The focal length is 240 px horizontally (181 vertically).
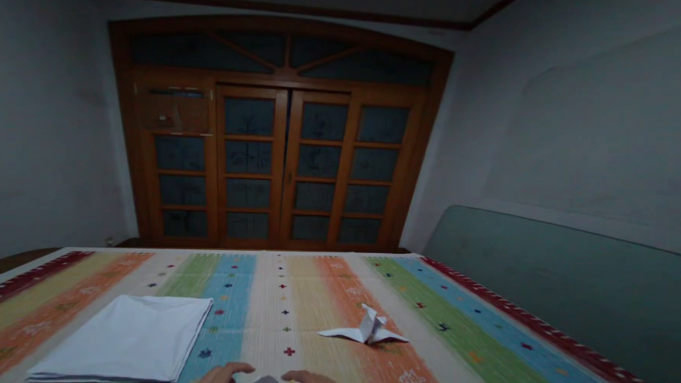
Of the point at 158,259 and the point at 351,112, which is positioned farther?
the point at 351,112

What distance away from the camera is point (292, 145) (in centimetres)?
216.0

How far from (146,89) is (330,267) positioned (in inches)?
84.79

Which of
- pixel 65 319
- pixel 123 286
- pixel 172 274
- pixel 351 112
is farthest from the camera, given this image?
pixel 351 112

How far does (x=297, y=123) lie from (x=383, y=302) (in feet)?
6.290

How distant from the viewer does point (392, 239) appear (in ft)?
8.752

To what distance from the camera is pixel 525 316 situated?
2.226 ft

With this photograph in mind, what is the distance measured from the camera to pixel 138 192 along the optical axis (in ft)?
6.406

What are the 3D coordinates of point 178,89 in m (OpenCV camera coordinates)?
(-1.211, -1.022, 1.742)

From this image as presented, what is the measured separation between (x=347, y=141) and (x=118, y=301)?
2072 millimetres

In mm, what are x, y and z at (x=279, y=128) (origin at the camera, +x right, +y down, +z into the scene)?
(-524, -708, 2093)

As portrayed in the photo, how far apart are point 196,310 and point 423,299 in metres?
0.582

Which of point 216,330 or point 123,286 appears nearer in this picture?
point 216,330

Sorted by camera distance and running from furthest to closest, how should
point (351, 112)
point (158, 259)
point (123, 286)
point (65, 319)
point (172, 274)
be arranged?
point (351, 112) > point (158, 259) > point (172, 274) > point (123, 286) > point (65, 319)

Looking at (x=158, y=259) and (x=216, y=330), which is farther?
(x=158, y=259)

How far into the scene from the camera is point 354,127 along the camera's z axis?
7.131ft

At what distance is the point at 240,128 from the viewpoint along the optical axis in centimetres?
194.6

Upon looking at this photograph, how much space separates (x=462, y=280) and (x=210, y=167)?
2.100 metres

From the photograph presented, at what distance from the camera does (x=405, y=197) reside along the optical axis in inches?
101.86

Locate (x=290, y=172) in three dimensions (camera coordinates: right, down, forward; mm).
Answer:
(-455, -229, 2155)

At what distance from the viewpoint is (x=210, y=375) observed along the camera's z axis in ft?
0.816

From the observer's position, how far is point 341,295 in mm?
615

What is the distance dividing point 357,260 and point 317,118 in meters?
1.693
